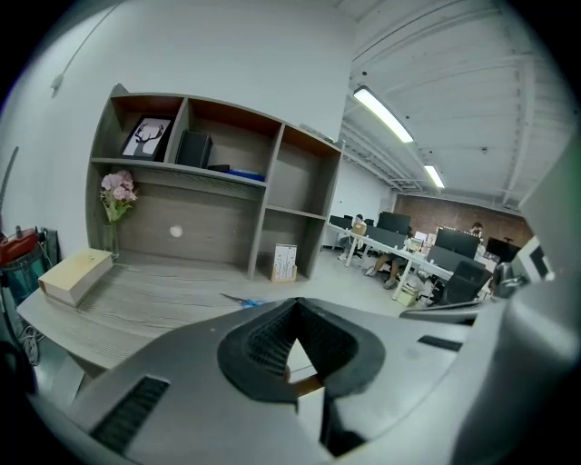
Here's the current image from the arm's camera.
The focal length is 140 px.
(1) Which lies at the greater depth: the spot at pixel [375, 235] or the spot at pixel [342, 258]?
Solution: The spot at pixel [342, 258].
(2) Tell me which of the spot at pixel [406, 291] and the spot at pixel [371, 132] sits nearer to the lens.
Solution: The spot at pixel [406, 291] sits closer.
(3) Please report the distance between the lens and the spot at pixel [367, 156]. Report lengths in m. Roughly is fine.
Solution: It's 3.2 meters away.
